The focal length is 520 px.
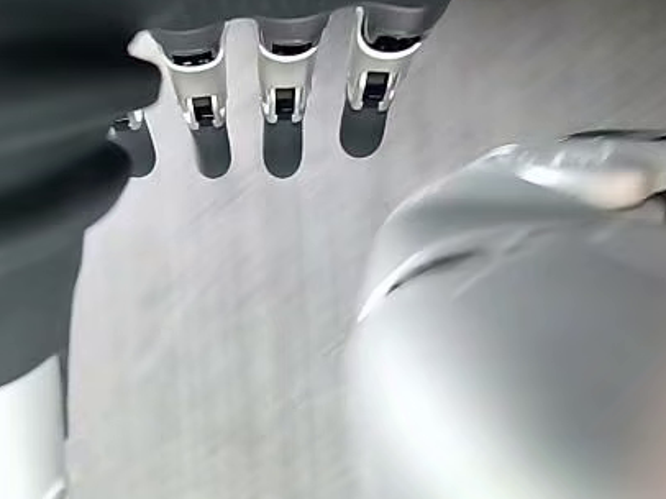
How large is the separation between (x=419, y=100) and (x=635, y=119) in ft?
0.759

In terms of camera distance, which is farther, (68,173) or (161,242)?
(161,242)

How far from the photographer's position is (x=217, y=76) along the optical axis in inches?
5.64

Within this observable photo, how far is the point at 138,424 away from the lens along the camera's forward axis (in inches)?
30.14

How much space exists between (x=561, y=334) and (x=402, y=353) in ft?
0.127

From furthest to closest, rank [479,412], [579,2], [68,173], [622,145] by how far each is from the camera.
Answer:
[579,2] > [622,145] > [479,412] > [68,173]

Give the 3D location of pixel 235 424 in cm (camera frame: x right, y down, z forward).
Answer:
(-14.0, 25.1, 74.2)

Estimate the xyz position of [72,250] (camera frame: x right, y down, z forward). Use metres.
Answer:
(-0.035, 0.000, 0.065)

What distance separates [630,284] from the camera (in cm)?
19.6

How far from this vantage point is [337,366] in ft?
2.343

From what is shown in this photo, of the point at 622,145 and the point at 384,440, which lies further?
the point at 622,145

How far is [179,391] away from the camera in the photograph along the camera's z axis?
2.460ft

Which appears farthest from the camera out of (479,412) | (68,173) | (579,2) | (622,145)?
(579,2)

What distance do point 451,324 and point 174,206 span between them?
0.637 meters

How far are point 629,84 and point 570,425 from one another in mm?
615

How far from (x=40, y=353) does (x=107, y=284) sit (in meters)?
0.750

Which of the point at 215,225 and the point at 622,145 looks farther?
the point at 215,225

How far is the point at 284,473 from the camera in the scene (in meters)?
0.738

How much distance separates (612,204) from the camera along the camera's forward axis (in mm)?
166

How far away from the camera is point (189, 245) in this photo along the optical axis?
725mm

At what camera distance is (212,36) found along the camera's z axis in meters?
0.119

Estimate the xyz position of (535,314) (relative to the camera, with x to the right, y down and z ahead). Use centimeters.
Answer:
(4.9, 1.6, 14.2)

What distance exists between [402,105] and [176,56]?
0.575 metres
